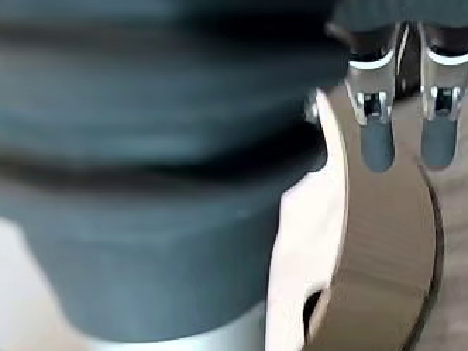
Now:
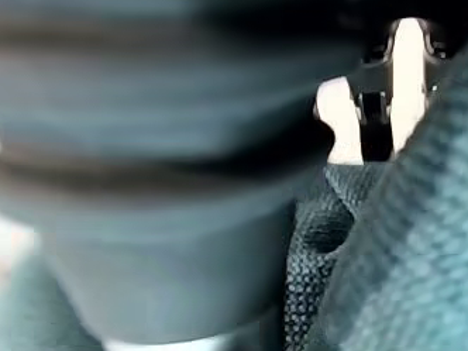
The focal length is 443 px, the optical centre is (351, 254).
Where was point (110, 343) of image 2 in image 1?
on the gripper
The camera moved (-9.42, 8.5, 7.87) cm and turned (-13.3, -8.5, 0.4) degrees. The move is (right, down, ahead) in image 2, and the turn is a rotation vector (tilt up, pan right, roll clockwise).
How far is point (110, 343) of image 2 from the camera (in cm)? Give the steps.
Same point in image 1: it moves with the camera, so can't triangulate
Estimated depth ≈ 6.1 cm
